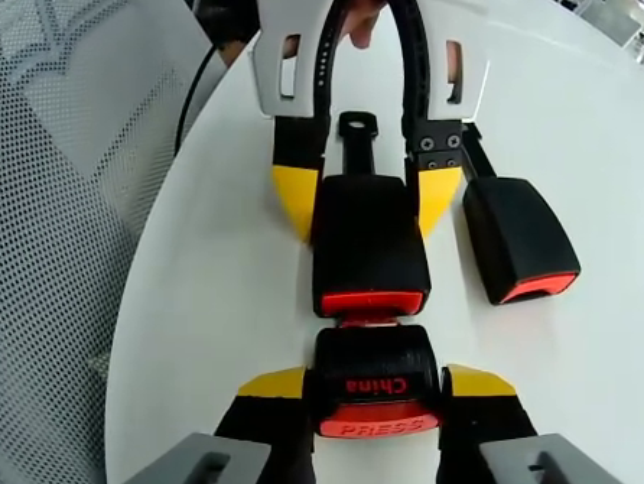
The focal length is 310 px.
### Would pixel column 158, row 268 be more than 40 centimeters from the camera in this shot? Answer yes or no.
no

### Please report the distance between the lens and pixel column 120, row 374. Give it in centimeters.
12.7 centimeters

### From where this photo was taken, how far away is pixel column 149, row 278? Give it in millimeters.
157 millimeters

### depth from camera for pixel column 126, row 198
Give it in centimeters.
18.5 centimeters

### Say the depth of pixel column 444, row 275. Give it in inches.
5.9 inches

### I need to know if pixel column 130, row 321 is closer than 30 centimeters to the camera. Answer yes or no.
yes

